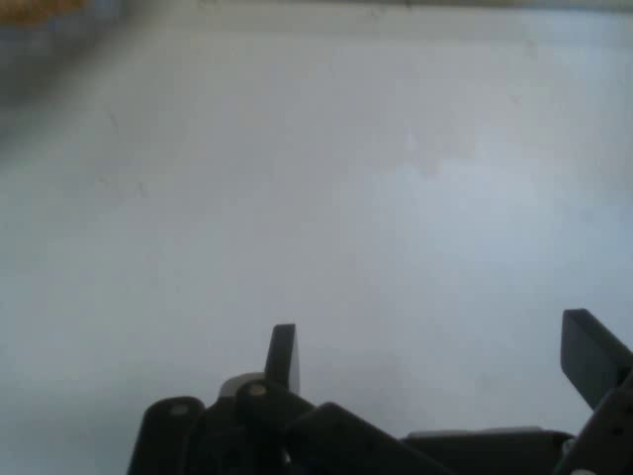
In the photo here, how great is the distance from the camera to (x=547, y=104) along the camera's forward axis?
32.6cm

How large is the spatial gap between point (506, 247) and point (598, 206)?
54mm

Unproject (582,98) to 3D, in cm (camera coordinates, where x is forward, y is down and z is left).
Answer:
(32.7, -7.5, -14.3)

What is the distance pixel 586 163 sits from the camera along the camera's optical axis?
12.75 inches

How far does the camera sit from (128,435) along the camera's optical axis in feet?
1.016

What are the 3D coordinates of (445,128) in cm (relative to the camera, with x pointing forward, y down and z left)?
(32.4, -5.9, -6.9)

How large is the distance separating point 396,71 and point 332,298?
5.03 inches

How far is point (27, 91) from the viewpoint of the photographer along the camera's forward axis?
321 millimetres

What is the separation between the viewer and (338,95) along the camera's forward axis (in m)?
0.324

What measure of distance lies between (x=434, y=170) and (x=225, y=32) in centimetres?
13.6

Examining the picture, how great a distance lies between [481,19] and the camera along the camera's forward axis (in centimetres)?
33.2

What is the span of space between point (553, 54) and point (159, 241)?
23.5 centimetres

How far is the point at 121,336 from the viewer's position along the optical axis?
0.314m

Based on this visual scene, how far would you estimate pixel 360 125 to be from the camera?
0.323m

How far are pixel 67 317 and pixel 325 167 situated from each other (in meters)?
0.156

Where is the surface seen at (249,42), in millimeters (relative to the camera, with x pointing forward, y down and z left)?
(326, -106, 37)

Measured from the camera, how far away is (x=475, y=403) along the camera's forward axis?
0.315m
